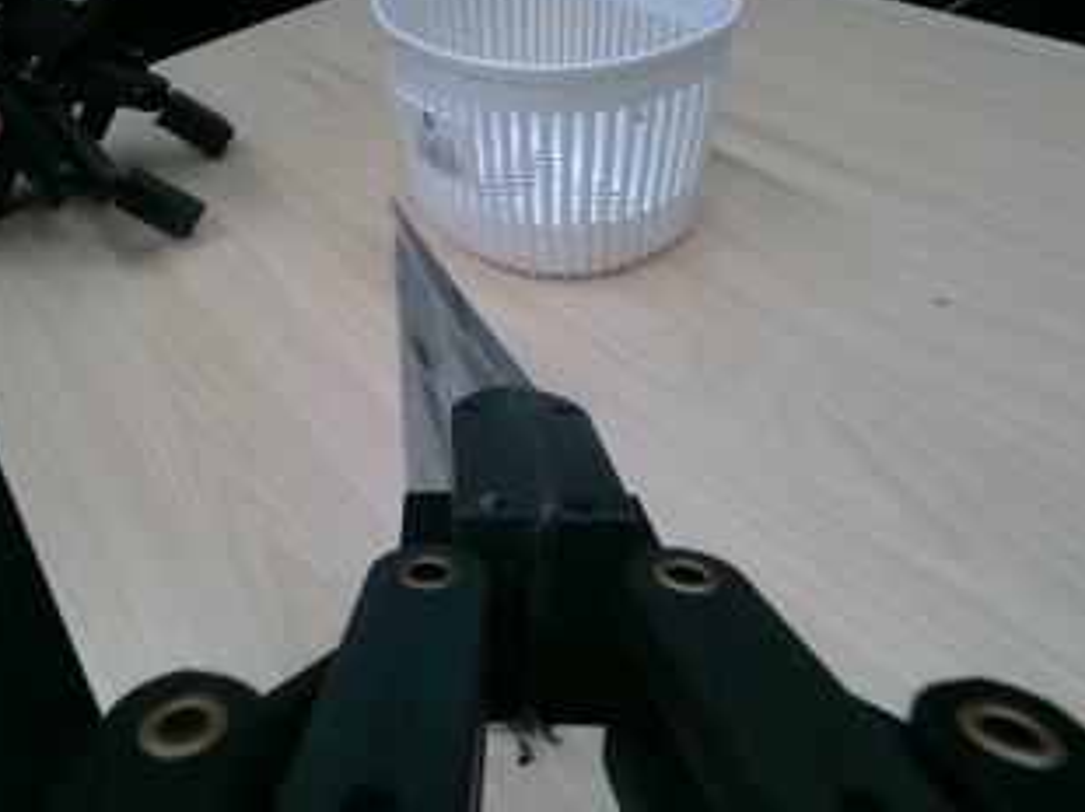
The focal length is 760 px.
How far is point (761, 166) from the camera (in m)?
0.387
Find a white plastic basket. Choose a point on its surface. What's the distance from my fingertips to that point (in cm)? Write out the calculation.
Where the fingertips would meet: pixel (496, 436), depth ≈ 11.2 cm
White plastic basket: pixel (558, 68), depth ≈ 26.7 cm
Ahead = object depth − fingertip depth = 26.7 − 11.2 = 15.5 cm
Right of the fingertips ≈ 3.4 cm
Down from the fingertips ≈ -12.0 cm
Distance = √(ahead² + right² + down²) = √(15.5² + 3.4² + (-12.0)²) = 19.9 cm
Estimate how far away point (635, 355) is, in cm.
30.7
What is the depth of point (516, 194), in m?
0.314
